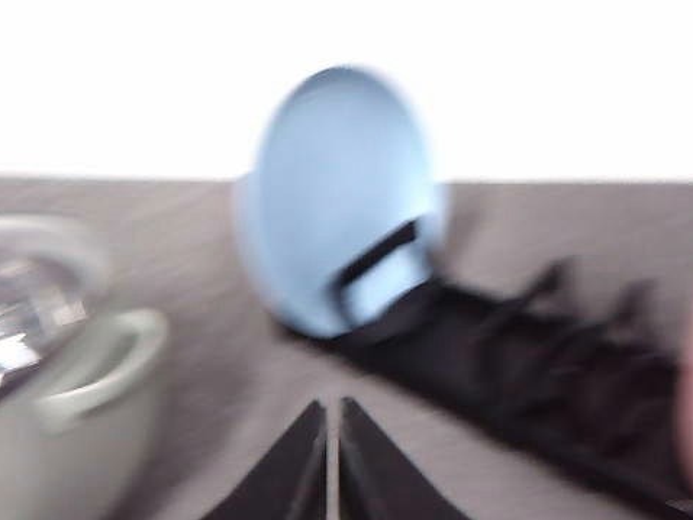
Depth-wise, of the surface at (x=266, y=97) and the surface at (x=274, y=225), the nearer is the surface at (x=274, y=225).
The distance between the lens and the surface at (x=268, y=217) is 464 millimetres.
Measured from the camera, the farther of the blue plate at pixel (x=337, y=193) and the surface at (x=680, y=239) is the surface at (x=680, y=239).
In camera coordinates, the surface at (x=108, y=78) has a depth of 819 millimetres.
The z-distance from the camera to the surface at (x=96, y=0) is 765 millimetres.
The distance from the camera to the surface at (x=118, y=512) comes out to 408 millimetres.
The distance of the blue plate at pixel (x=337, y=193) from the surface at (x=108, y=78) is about 454 millimetres.
